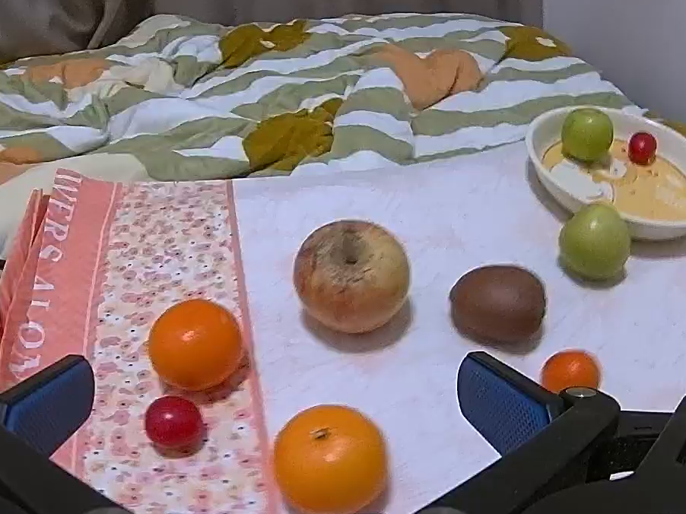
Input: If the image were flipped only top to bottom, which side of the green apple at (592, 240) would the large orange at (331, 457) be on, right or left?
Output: left
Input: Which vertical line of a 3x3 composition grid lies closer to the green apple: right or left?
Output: right
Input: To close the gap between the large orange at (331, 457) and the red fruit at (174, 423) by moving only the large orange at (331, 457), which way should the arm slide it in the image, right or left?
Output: left
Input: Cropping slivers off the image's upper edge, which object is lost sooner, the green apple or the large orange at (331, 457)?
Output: the green apple
